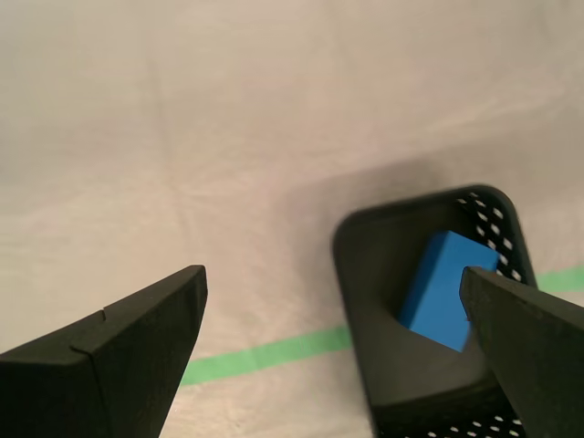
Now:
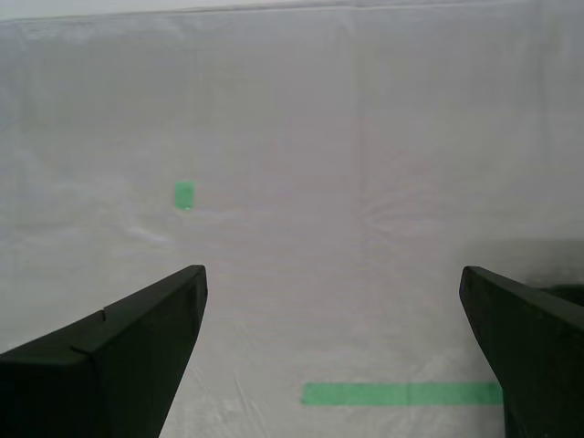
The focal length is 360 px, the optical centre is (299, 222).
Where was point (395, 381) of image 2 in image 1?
[241, 348]
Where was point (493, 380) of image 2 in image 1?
[340, 324]
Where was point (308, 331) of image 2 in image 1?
hidden
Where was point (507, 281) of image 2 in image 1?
on the gripper
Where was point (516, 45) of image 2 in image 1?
out of view
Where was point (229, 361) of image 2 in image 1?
hidden
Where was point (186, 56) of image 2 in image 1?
out of view
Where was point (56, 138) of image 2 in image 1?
out of view
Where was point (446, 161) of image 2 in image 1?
[253, 109]
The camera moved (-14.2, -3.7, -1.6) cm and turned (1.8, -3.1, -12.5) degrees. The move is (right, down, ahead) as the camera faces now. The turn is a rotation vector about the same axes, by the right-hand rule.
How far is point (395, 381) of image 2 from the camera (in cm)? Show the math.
Same point in image 1: (241, 348)
Lens distortion: small
With the camera's turn undone = (241, 348) rotated by (-1.8, 3.1, 12.5) degrees = (233, 346)
Shift in x = 233 - 395 = -162 px
Pixels from centre = 233 - 299 = -66 px
Depth = (focal length * move right - pixels from centre * move ahead) / shift = (360 * (-14.2) - (-66) * (-1.6)) / (-162) = (-5112 - 105.6) / (-162) = -5217.6 / (-162) = 32.2 cm
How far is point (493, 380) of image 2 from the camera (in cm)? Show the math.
Same point in image 1: (340, 324)
Lens distortion: small
With the camera's turn undone = (340, 324) rotated by (-1.8, 3.1, 12.5) degrees = (335, 346)
Shift in x = 335 - 493 = -158 px
Pixels from centre = 335 - 299 = 36 px
Depth = (focal length * move right - pixels from centre * move ahead) / shift = (360 * (-14.2) - 36 * (-1.6)) / (-158) = (-5112 - (-57.6)) / (-158) = -5054.4 / (-158) = 32.0 cm
